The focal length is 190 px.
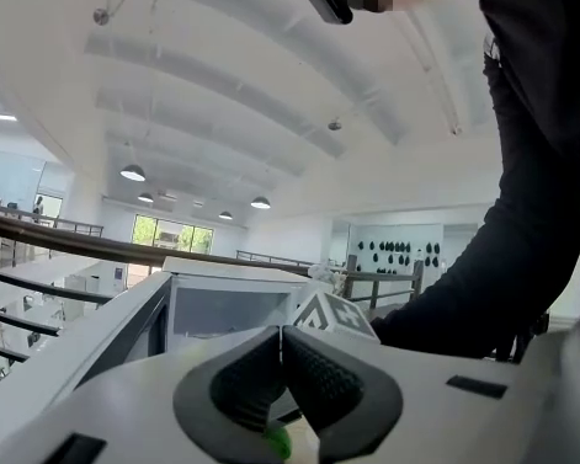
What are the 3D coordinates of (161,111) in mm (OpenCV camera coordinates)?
(-2547, -2481, 2909)

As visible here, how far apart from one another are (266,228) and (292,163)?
7.558ft

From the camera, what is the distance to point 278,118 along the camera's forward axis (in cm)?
328.8

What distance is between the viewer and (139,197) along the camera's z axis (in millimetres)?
4778

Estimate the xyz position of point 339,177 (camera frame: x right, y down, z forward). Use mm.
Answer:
(1191, -1310, 4345)

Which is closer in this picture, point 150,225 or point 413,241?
point 413,241

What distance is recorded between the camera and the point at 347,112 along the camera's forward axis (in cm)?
280.1

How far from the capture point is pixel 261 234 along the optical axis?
6.116 meters

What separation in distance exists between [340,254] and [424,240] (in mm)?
2237

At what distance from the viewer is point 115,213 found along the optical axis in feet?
14.733

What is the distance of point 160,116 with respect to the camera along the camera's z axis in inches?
119.02

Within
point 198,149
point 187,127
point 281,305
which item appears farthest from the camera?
point 198,149

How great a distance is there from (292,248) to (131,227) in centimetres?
521.8

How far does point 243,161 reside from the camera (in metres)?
4.753

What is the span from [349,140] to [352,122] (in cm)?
58.0

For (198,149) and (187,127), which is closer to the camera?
(187,127)

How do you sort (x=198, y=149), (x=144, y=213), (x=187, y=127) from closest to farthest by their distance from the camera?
(x=187, y=127)
(x=198, y=149)
(x=144, y=213)

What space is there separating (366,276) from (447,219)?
3792 mm

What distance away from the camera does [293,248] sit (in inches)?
215.42

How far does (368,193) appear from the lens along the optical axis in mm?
3736

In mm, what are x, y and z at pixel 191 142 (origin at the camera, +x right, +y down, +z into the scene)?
(-2331, -2181, 3880)

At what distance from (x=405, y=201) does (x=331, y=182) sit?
73.17 inches

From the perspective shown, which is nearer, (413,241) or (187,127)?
(187,127)
